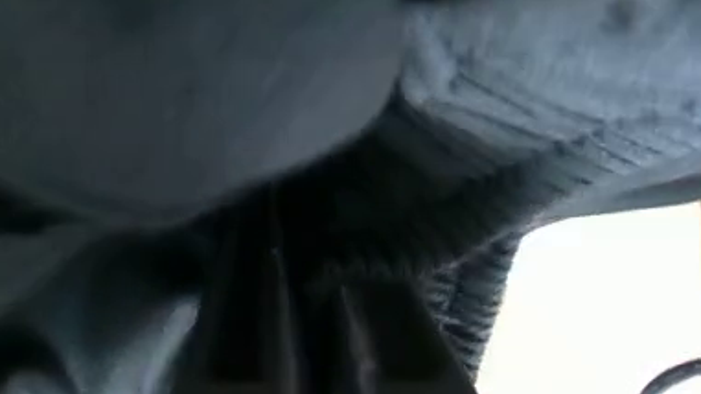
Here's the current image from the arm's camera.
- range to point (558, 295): 4.8 ft
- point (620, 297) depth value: 4.9 ft
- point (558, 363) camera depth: 4.6 ft
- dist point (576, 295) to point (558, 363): 0.5 ft
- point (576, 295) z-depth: 4.8 ft
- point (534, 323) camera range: 4.7 ft
